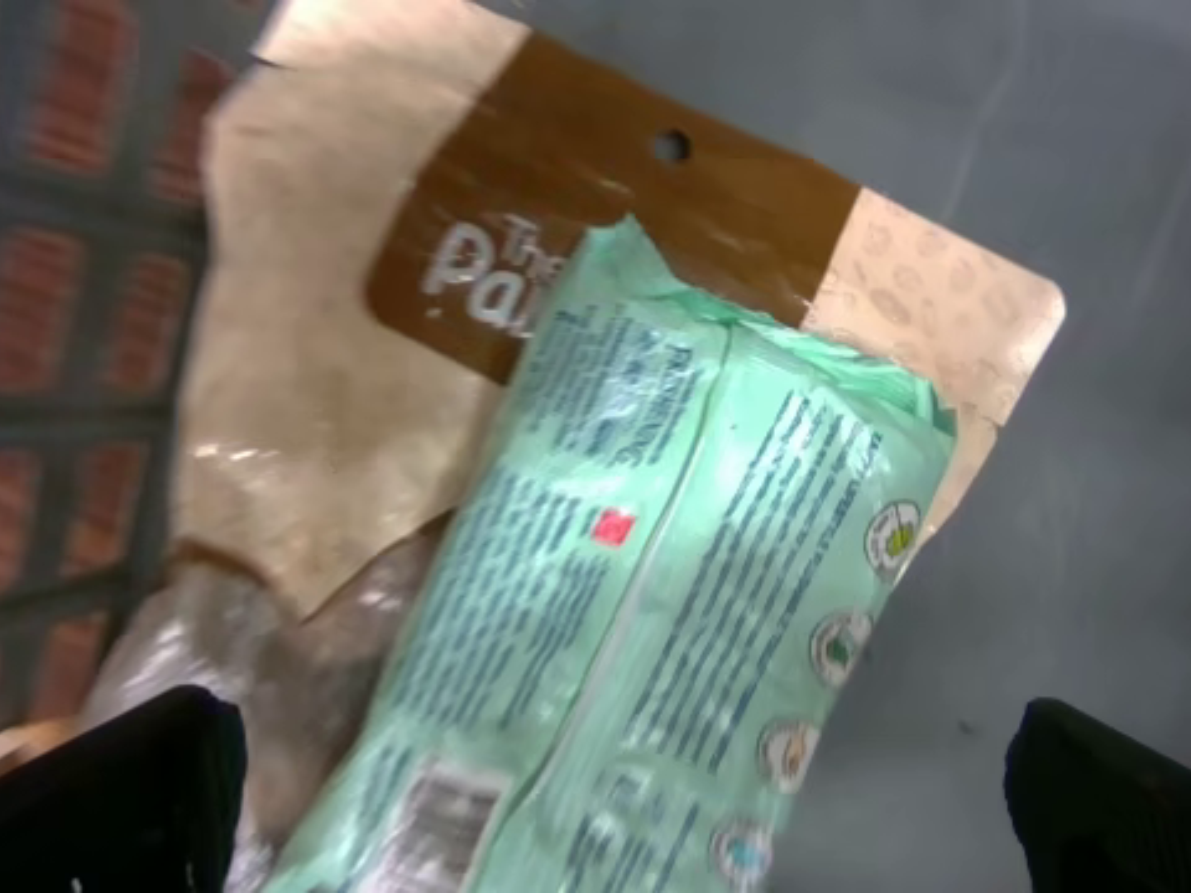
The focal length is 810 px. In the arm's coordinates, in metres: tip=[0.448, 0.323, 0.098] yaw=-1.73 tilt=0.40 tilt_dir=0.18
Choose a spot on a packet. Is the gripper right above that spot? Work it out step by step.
Packet: at (691, 524)
Where the gripper would land: (638, 651)
Gap right in the image ≈ 0.008 m
Gap up in the image ≈ 0.020 m
Image right, in the arm's axes = (cos(yaw), sin(yaw)) = (cos(-1.73), sin(-1.73)) = (-0.159, -0.987)
Image up, in the arm's axes = (-sin(yaw), cos(yaw)) = (0.987, -0.159)
Move = gap right × image right + gap up × image up = 0.008 × (-0.159, -0.987) + 0.020 × (0.987, -0.159) = (0.018, -0.011) m
Goal = tip + move = (0.448, 0.323) + (0.018, -0.011) = (0.466, 0.312) m
Distance to move = √(0.018² + (-0.011)²) = 0.021 m
Lined up (within 0.02 m)? 0.021 ≥ 0.02, so no
